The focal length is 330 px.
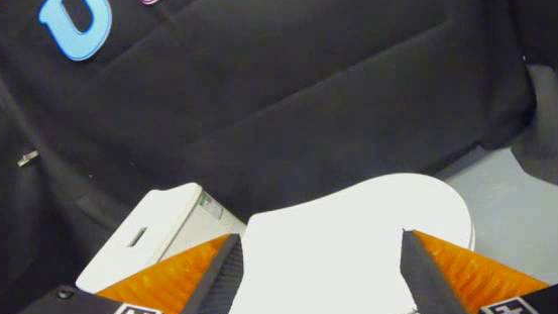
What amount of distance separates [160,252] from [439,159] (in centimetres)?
80.2

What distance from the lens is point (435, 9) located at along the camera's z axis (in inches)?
25.84

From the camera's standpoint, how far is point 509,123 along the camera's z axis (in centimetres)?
84.4

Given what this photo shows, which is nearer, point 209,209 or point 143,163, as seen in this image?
point 209,209

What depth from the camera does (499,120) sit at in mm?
832

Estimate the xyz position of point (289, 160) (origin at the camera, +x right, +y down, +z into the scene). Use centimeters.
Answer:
(2.9, 1.1, 96.8)

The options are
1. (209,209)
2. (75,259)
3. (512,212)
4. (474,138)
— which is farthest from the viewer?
(75,259)

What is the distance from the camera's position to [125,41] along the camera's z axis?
83.1 cm

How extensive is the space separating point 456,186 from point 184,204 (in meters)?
0.785

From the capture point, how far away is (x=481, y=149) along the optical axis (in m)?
0.961

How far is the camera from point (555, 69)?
626 mm

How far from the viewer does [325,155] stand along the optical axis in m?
0.942

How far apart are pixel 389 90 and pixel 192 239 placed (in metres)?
0.617

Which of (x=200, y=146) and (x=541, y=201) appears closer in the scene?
(x=541, y=201)

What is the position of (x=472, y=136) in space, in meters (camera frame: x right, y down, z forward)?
(0.569, -0.049, 0.859)

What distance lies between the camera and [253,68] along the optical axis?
81.4cm

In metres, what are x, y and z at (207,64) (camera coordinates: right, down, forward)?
(-0.195, -0.272, 0.827)

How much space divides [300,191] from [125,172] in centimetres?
63.0

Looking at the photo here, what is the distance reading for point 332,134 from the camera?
89.7cm

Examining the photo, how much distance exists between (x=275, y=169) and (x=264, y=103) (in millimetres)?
242

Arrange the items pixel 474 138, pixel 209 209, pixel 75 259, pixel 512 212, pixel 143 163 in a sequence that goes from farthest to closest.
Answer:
1. pixel 75 259
2. pixel 143 163
3. pixel 474 138
4. pixel 512 212
5. pixel 209 209

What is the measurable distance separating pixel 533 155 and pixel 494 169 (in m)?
0.138

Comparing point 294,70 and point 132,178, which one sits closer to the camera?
point 294,70
